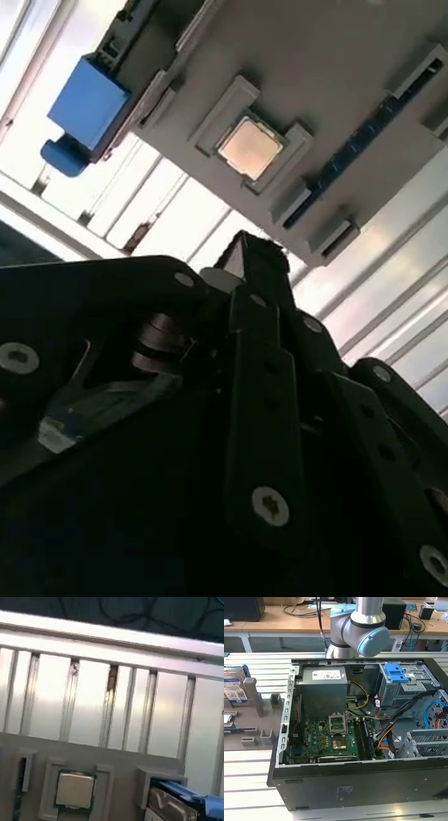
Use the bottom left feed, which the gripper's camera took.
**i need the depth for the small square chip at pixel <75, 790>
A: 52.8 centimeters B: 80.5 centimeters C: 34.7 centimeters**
C: 34.7 centimeters

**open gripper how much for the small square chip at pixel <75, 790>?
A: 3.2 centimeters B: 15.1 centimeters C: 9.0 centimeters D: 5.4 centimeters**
A: 3.2 centimeters

